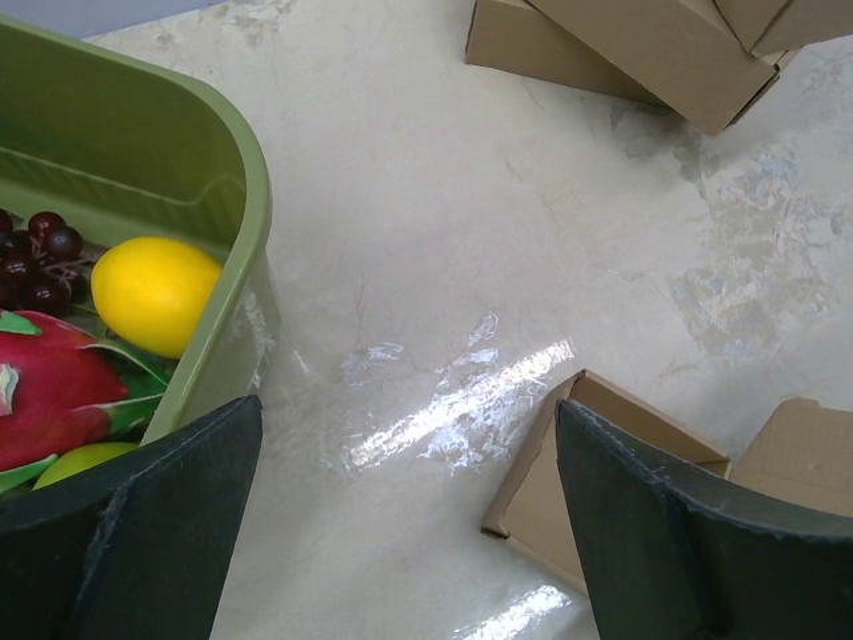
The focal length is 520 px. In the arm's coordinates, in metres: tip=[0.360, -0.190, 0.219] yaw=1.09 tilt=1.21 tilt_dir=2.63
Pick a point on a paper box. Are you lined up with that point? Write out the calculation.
Paper box: at (676, 47)
Going straight down, the gripper lands at: (391, 475)
Gap right in the image ≈ 0.188 m
Gap up in the image ≈ 0.283 m
Image right, in the arm's axes = (cos(yaw), sin(yaw)) = (cos(1.09), sin(1.09)) = (0.462, 0.887)
Image up, in the arm's axes = (-sin(yaw), cos(yaw)) = (-0.887, 0.462)
Move = gap right × image right + gap up × image up = 0.188 × (0.462, 0.887) + 0.283 × (-0.887, 0.462) = (-0.164, 0.298) m
Goal = tip + move = (0.360, -0.190) + (-0.164, 0.298) = (0.196, 0.108) m
Length of the move = √((-0.164)² + 0.298²) = 0.340 m
Lined up (within 0.02 m)? 0.340 ≥ 0.02, so no
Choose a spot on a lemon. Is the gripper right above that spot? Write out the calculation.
Lemon: at (152, 283)
Going straight down, the gripper lands at: (391, 475)
Gap right in the image ≈ -0.134 m
Gap up in the image ≈ 0.091 m
Image right, in the arm's axes = (cos(yaw), sin(yaw)) = (cos(1.09), sin(1.09)) = (0.462, 0.887)
Image up, in the arm's axes = (-sin(yaw), cos(yaw)) = (-0.887, 0.462)
Move = gap right × image right + gap up × image up = -0.134 × (0.462, 0.887) + 0.091 × (-0.887, 0.462) = (-0.143, -0.077) m
Goal = tip + move = (0.360, -0.190) + (-0.143, -0.077) = (0.217, -0.267) m
Length of the move = √((-0.143)² + (-0.077)²) = 0.162 m
Lined up (within 0.02 m)? 0.162 ≥ 0.02, so no
